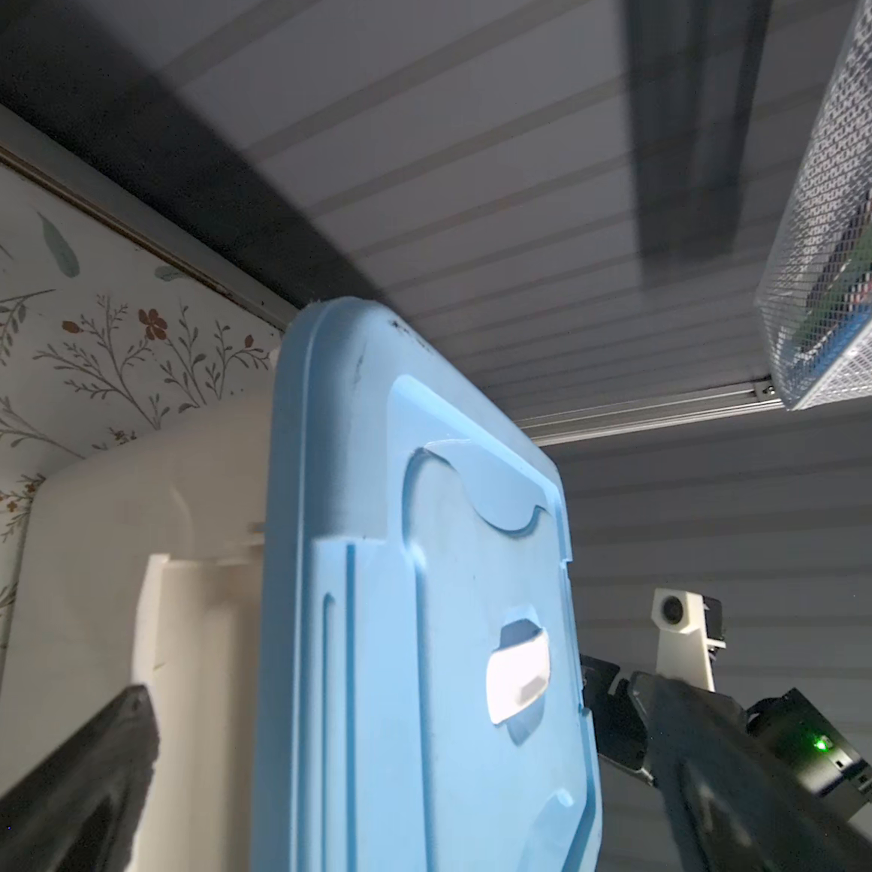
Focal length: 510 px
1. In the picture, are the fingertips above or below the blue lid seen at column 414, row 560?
below
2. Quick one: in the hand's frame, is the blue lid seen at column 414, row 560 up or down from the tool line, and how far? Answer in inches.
0.9 in down
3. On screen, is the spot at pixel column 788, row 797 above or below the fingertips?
below
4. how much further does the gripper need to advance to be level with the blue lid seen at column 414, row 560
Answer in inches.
approximately 2.5 in
